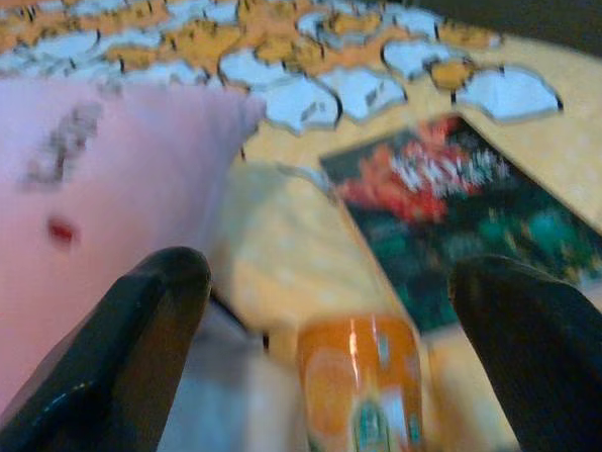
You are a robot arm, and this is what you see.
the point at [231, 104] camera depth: 9.9 in.
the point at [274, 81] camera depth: 21.1 in.
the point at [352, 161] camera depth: 14.3 in.
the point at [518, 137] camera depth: 16.2 in.
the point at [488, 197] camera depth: 12.0 in.
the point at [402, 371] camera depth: 6.5 in.
